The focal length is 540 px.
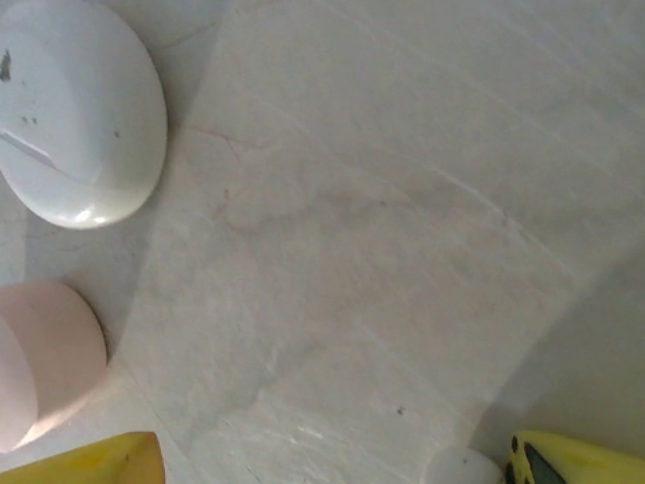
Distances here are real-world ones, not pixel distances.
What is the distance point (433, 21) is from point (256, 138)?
0.041 meters

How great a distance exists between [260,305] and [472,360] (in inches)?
1.85

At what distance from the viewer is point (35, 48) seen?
0.105m

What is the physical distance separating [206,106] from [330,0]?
3.5 centimetres

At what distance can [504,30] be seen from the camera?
0.078 m

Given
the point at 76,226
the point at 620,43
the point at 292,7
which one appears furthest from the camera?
the point at 76,226

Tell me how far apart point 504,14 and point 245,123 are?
0.052 meters

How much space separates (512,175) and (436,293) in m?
0.024

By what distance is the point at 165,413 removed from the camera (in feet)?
0.485

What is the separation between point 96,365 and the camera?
15.1 cm

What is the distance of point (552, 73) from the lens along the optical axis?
0.075 m

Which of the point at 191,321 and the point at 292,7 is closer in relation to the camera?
the point at 292,7

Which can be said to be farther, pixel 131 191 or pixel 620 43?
pixel 131 191

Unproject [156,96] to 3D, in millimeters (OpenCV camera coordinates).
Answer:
(-34, -29, 111)

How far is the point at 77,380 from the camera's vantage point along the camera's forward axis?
14.5cm

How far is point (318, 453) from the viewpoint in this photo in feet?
0.390

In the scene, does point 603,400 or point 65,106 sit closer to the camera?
point 603,400

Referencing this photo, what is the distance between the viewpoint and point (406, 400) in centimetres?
10.2

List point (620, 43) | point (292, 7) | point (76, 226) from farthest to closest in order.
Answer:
point (76, 226), point (292, 7), point (620, 43)

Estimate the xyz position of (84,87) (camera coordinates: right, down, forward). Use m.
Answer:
(-0.045, -0.029, 0.103)

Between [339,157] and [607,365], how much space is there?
5.5 cm

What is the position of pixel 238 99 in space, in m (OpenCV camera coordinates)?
(-0.016, -0.028, 0.107)

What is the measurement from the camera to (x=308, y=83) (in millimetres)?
98
